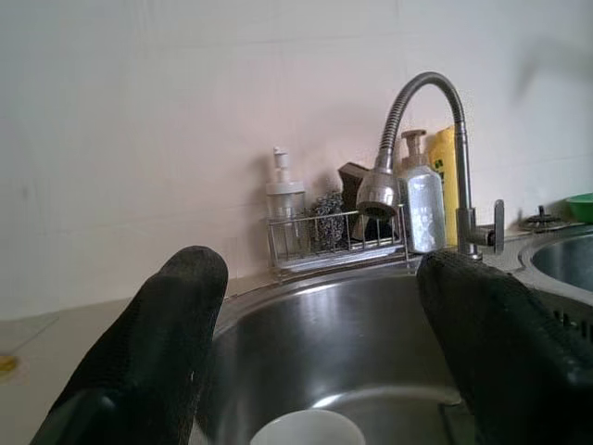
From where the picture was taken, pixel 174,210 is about 54.0 cm away.
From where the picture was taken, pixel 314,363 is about 46.9 cm away.
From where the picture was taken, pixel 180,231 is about 54.3 cm away.
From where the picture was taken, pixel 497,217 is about 48.5 cm away.
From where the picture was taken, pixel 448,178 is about 58.4 cm away.
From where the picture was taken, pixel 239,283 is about 54.1 cm away.
